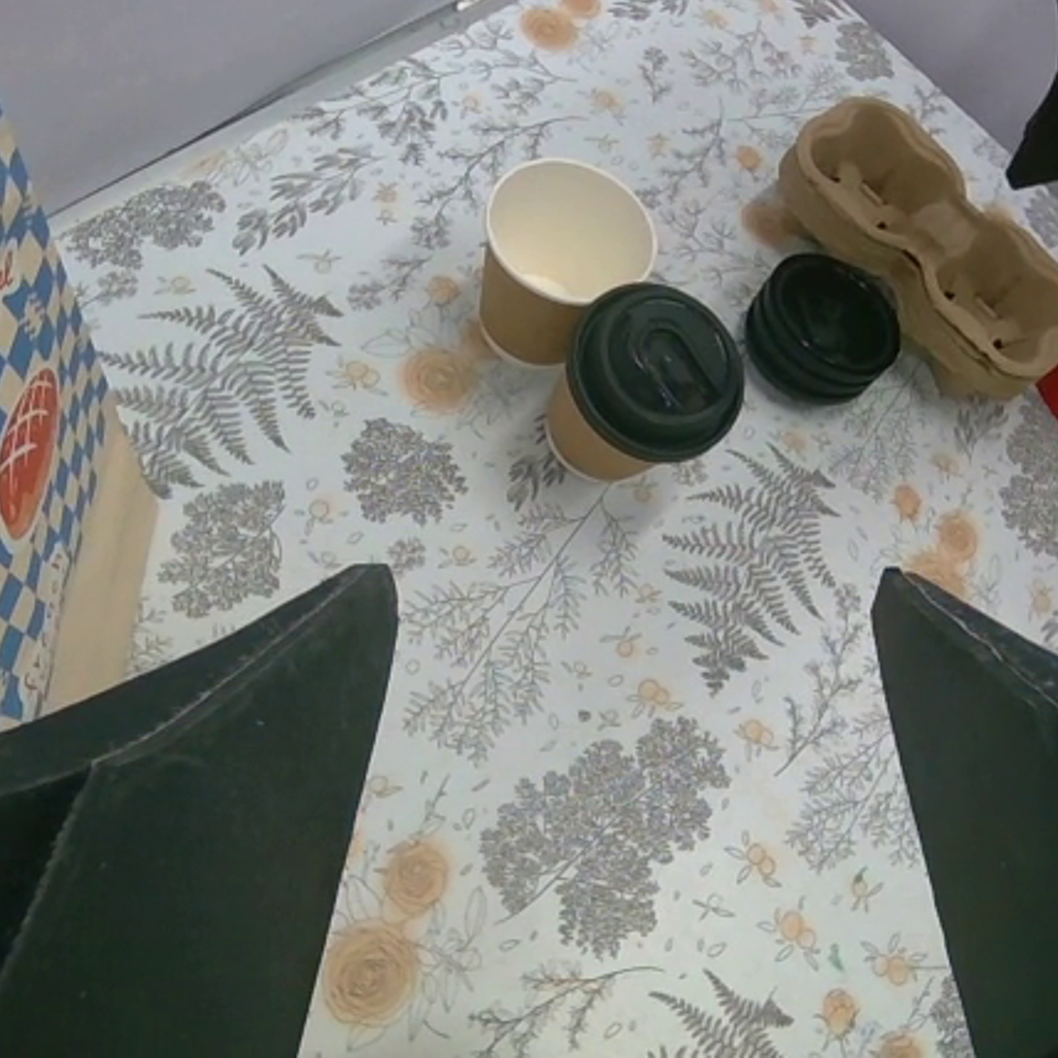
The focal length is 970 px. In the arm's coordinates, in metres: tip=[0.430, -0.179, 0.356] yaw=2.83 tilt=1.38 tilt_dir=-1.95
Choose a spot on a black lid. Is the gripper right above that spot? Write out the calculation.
Black lid: pixel (653, 364)
Going straight down, the gripper lands at: (399, 846)
Gap right in the image ≈ 0.078 m
Gap up in the image ≈ 0.199 m
Image right, in the arm's axes = (cos(yaw), sin(yaw)) = (cos(2.83), sin(2.83)) = (-0.952, 0.307)
Image up, in the arm's axes = (-sin(yaw), cos(yaw)) = (-0.307, -0.952)
Move = gap right * image right + gap up * image up = 0.078 * (-0.952, 0.307) + 0.199 * (-0.307, -0.952) = (-0.135, -0.166) m
New position = tip + move = (0.430, -0.179) + (-0.135, -0.166) = (0.295, -0.345) m
Distance to move = sqrt((-0.135)^2 + (-0.166)^2) = 0.214 m
Lined up (within 0.02 m)? 0.214 >= 0.02, so no
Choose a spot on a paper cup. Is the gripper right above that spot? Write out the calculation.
Paper cup: pixel (572, 236)
Going straight down, the gripper lands at: (399, 846)
Gap right in the image ≈ 0.041 m
Gap up in the image ≈ 0.285 m
Image right, in the arm's axes = (cos(yaw), sin(yaw)) = (cos(2.83), sin(2.83)) = (-0.952, 0.307)
Image up, in the arm's axes = (-sin(yaw), cos(yaw)) = (-0.307, -0.952)
Move = gap right * image right + gap up * image up = 0.041 * (-0.952, 0.307) + 0.285 * (-0.307, -0.952) = (-0.127, -0.259) m
New position = tip + move = (0.430, -0.179) + (-0.127, -0.259) = (0.303, -0.438) m
Distance to move = sqrt((-0.127)^2 + (-0.259)^2) = 0.288 m
Lined up (within 0.02 m)? 0.288 >= 0.02, so no
